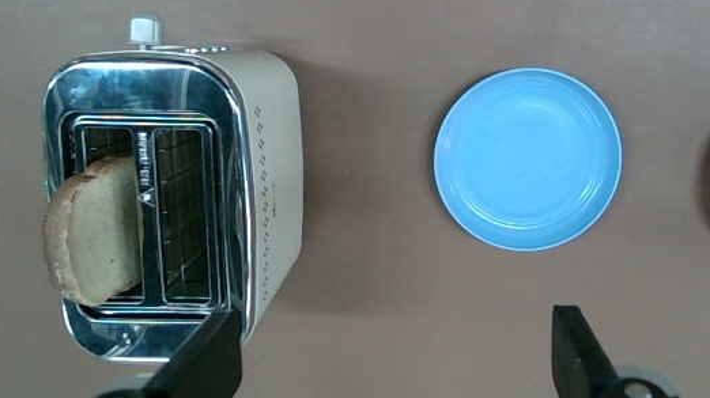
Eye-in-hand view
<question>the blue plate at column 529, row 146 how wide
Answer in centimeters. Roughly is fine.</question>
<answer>roughly 20 cm</answer>
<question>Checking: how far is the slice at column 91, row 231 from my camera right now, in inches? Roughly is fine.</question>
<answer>Maybe 15 in.</answer>
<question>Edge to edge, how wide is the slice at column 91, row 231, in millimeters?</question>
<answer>69 mm, roughly.</answer>
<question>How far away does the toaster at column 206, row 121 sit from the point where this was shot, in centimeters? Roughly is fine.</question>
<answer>Around 39 cm.</answer>
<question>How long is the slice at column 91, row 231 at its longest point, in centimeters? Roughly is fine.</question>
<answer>around 10 cm</answer>
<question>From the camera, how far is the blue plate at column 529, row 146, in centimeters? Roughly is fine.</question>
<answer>Depth: 57 cm.</answer>
